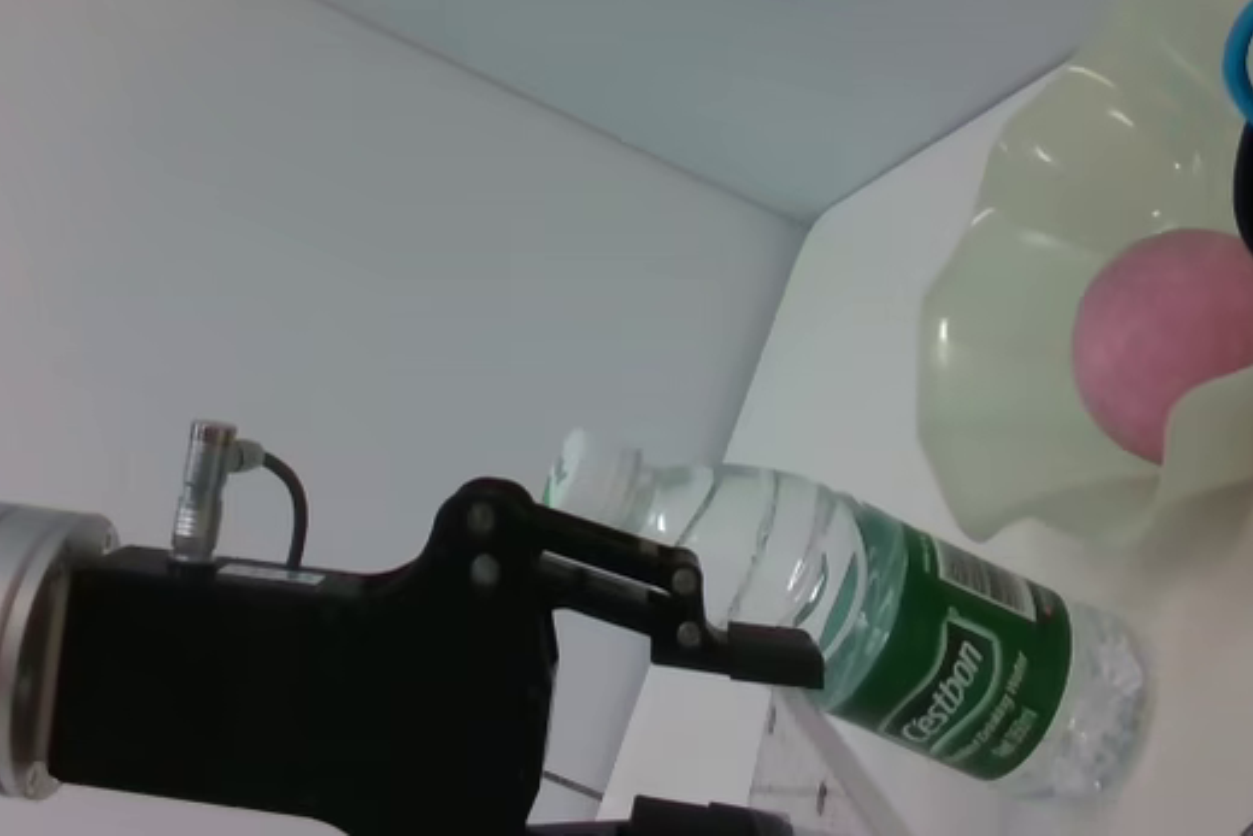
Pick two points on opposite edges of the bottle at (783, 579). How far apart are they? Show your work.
True size ≈ 17.8 cm
Endpoints: (553, 475), (1134, 739)
Apparent size = √((1134 - 553)² + (739 - 475)²) = 638 px
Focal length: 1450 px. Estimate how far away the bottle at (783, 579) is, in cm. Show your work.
Distance = focal length × true size / apparent size = 1450 × 17.8 / 638 = 40.5 cm
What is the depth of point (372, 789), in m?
0.262
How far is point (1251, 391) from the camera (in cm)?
36.1
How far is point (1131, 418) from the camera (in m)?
0.405
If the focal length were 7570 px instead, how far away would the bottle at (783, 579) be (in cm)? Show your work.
Distance = focal length × true size / apparent size = 7570 × 17.8 / 638 = 211.2 cm
